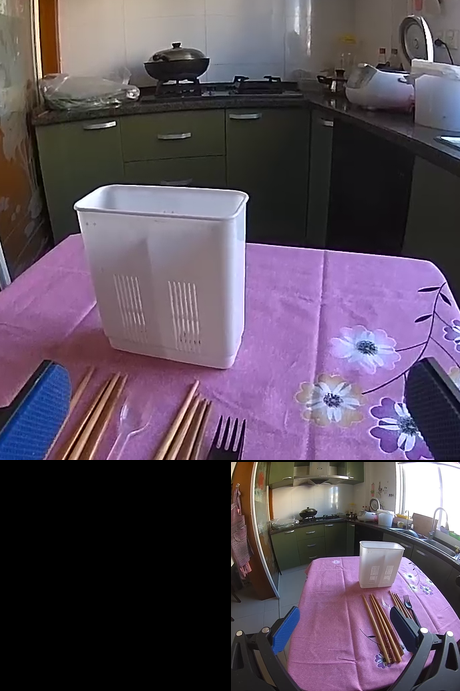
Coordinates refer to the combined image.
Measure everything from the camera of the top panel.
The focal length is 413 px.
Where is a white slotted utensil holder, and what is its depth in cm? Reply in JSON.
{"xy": [165, 272], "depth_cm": 33.7}
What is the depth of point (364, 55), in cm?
203.8
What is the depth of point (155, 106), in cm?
169.1
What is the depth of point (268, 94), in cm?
178.8
